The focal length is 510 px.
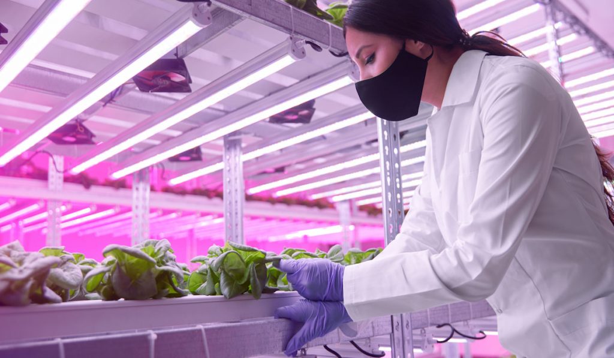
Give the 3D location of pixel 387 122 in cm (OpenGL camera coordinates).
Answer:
(39, 27, -247)

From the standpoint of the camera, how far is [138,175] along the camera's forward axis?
5.18 meters

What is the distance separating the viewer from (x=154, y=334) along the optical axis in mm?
1201

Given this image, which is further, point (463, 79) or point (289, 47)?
point (289, 47)

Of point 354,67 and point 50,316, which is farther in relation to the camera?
point 354,67

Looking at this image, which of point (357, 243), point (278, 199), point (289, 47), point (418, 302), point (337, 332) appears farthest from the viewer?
point (357, 243)

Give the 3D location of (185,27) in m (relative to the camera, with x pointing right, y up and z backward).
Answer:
(-0.47, 0.59, -1.99)

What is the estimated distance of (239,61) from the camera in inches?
142

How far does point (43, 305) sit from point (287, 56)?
1446 millimetres

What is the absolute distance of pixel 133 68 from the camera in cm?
235

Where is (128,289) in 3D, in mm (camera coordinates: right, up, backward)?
(-471, -291, -1356)

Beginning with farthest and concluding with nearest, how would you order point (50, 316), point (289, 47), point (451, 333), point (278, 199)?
point (278, 199) → point (451, 333) → point (289, 47) → point (50, 316)

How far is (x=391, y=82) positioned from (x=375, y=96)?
88mm

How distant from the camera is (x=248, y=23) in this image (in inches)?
121

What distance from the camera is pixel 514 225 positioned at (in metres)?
1.25

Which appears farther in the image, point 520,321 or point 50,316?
point 520,321

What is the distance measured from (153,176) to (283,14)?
4.77 m

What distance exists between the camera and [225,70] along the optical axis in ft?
12.0

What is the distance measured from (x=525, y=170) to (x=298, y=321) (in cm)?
81

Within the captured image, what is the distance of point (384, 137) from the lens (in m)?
2.43

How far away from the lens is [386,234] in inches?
92.7

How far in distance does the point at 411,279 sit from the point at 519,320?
328mm

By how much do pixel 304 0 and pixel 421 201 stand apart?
974 mm
